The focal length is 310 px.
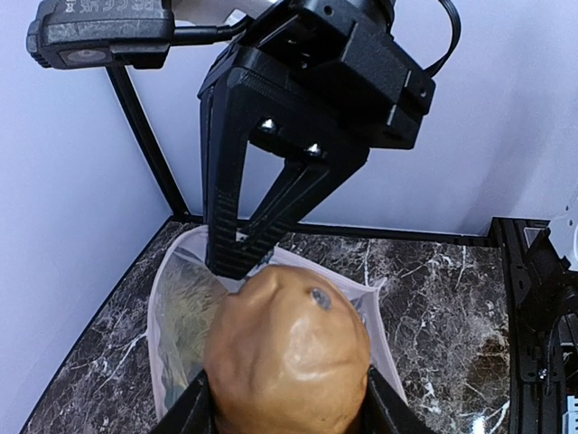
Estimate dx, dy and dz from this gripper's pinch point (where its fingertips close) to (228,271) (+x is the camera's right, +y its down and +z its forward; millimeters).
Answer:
(-25, -32, 35)

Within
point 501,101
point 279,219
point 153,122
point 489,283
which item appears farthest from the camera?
point 153,122

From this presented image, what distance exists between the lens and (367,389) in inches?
3.20

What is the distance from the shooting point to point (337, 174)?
124 mm

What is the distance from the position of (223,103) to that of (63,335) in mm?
620

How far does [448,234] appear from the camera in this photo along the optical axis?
1.820 feet

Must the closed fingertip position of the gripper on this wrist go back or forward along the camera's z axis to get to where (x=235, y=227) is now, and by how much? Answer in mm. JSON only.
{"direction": "forward", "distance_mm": 29}

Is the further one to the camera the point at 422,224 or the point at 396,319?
the point at 422,224

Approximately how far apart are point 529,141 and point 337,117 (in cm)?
46.6

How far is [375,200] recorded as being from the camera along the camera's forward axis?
57.5 centimetres

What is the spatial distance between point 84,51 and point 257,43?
0.205 feet

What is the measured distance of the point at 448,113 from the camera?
0.410 metres

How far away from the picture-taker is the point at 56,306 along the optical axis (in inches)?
18.55

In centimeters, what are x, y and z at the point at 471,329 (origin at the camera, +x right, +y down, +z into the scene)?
(26.2, 15.3, 35.2)

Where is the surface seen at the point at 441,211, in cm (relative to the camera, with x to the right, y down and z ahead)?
(30.1, -1.3, 53.2)

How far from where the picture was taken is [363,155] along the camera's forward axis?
0.124m

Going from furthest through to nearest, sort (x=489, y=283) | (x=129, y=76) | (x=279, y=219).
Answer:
(x=129, y=76) > (x=489, y=283) > (x=279, y=219)

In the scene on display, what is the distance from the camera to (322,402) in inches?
2.62

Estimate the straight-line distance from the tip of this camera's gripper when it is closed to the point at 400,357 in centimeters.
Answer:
33.1

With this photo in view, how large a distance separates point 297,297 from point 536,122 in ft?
1.662

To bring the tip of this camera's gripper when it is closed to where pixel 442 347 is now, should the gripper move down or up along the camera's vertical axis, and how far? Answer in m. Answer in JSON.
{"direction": "down", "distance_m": 0.117}

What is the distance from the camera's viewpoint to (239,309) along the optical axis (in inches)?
3.28

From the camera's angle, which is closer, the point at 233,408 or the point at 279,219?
the point at 233,408

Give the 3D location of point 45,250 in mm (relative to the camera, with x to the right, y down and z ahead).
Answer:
(-435, 61, 456)

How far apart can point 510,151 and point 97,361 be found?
0.789m

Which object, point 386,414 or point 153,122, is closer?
point 386,414

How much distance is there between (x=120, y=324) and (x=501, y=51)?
76.7cm
